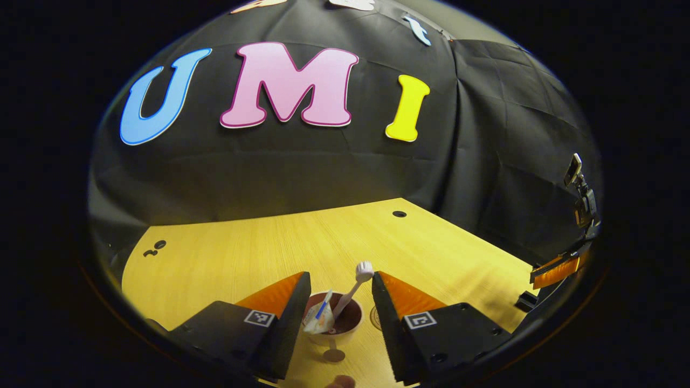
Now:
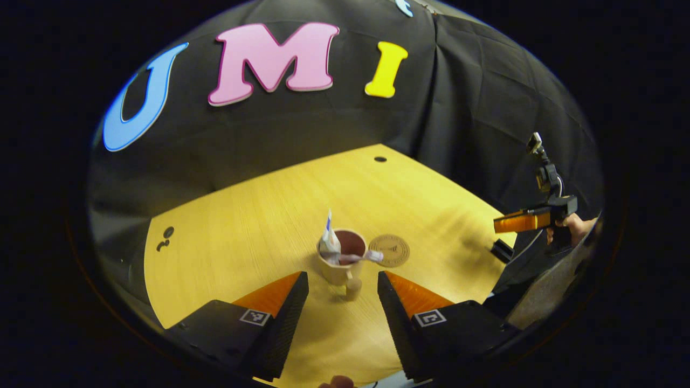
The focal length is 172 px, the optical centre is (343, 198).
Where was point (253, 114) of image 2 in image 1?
[263, 145]
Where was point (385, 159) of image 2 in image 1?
[404, 214]
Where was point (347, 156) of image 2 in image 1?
[364, 206]
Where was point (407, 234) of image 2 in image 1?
hidden
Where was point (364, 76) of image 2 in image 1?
[384, 115]
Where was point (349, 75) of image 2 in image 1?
[368, 113]
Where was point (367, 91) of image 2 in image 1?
[388, 133]
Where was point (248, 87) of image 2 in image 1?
[261, 113]
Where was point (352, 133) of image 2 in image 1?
[370, 181]
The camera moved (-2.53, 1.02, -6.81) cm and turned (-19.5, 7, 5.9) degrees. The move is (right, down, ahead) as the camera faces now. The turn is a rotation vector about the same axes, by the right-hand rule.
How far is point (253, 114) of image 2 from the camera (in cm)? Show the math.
In image 1: (263, 145)
Lens distortion: too large to triangulate
Estimated depth ≈ 37.0 cm
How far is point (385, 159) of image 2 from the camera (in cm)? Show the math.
In image 1: (404, 214)
Lens distortion: too large to triangulate
Estimated depth ≈ 70.4 cm
